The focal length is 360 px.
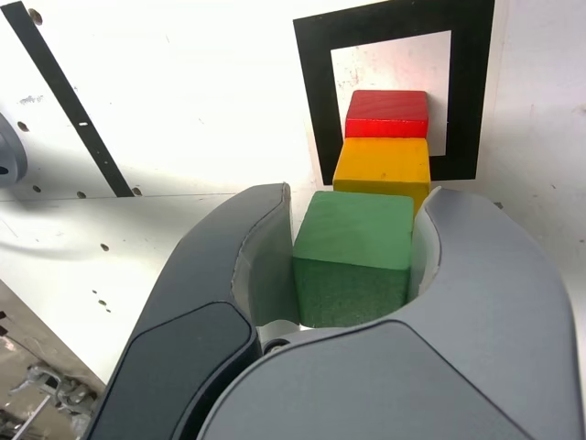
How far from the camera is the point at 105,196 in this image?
32.1 cm

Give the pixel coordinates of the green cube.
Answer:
[353, 262]

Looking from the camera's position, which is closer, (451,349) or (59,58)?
(451,349)

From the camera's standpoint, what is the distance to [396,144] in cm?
17.2

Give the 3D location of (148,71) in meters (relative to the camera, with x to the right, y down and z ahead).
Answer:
(-0.092, -0.098, 0.232)

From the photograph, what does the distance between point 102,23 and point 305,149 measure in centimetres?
14.9

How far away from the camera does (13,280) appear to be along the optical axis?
47.6 centimetres

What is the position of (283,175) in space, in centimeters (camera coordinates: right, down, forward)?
(-0.5, -3.2, 25.8)

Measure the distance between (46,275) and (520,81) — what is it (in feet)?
1.693

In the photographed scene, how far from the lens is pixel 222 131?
24.7 centimetres

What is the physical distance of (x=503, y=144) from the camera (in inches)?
8.10

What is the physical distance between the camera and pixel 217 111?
239 mm

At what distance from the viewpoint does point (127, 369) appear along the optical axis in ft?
0.213

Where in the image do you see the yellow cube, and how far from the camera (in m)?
(383, 166), 0.159 m

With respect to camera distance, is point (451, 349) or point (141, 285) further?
point (141, 285)

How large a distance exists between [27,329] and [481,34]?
3.400m

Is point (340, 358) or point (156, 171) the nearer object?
point (340, 358)

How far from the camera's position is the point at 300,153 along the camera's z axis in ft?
0.798

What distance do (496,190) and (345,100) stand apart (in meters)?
0.111
